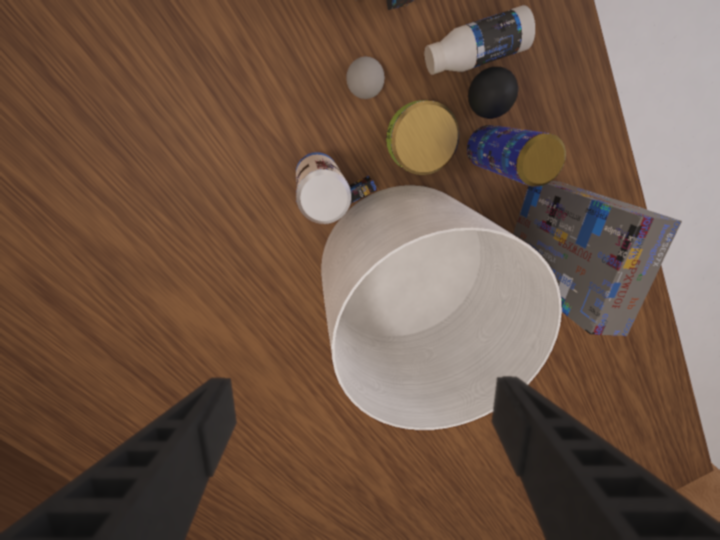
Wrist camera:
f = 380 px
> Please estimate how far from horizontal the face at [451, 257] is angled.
0 degrees
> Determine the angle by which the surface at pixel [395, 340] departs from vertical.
3 degrees
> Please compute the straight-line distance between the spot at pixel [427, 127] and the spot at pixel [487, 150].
3.0 inches
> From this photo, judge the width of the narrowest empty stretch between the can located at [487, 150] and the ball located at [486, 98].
0.4 inches
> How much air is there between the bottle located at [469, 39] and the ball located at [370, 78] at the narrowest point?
2.1 inches
